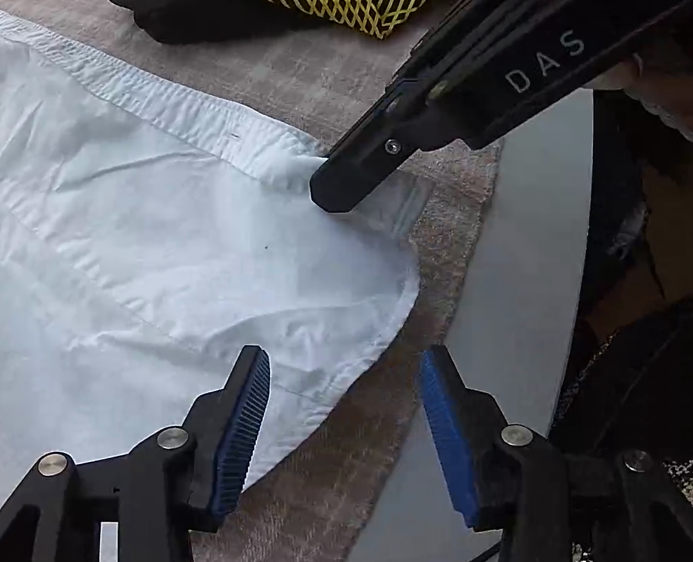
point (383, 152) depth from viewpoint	4.9 inches.
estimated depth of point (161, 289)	6.8 inches.
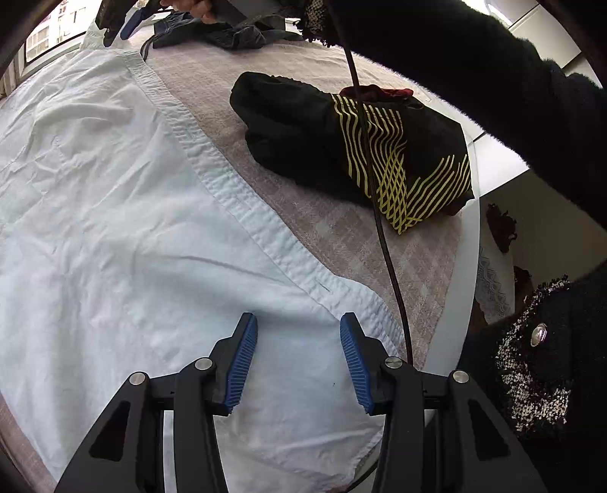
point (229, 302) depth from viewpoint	4.8 inches.
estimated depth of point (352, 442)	4.6 inches.
